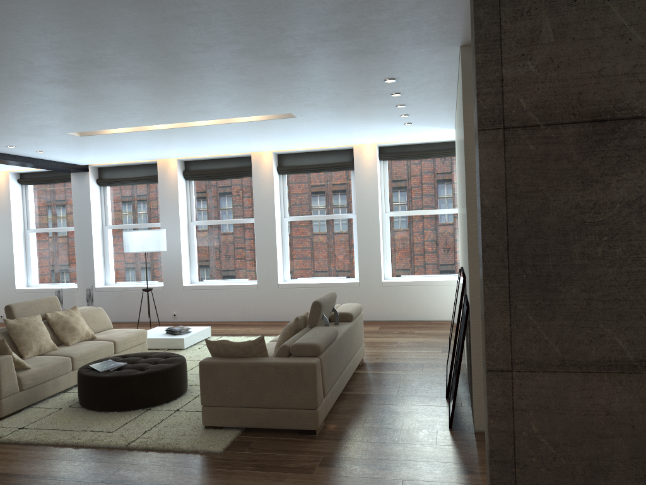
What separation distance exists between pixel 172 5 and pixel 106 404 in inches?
143

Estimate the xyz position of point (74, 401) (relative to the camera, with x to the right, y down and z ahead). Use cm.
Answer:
(-249, 159, 561)

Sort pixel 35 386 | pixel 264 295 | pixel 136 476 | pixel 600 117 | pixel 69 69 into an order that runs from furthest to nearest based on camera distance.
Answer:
pixel 264 295 > pixel 35 386 > pixel 69 69 > pixel 136 476 > pixel 600 117

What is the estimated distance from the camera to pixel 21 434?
4.71 metres

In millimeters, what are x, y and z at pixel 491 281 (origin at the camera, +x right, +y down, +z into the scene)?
(703, 165, 2340)

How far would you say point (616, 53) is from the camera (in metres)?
2.20

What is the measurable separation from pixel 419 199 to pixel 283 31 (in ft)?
20.4

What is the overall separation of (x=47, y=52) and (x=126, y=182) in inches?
273

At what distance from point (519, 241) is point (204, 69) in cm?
325

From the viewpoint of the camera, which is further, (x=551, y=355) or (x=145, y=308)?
(x=145, y=308)

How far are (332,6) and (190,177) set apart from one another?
7.51 m

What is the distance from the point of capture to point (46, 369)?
5.65 meters

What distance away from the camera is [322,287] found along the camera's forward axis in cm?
976

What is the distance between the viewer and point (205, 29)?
3.71 m

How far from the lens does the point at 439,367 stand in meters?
6.35

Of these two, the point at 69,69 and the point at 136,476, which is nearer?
the point at 136,476

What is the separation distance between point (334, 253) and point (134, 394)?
210 inches

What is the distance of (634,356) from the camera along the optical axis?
2.23 meters

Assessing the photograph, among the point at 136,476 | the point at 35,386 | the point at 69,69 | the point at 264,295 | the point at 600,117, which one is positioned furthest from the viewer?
the point at 264,295

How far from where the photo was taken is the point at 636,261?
2.22 meters

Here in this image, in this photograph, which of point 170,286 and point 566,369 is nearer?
point 566,369

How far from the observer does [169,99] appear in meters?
5.61

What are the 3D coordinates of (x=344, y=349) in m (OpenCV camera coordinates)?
(0.22, 1.07, 5.62)
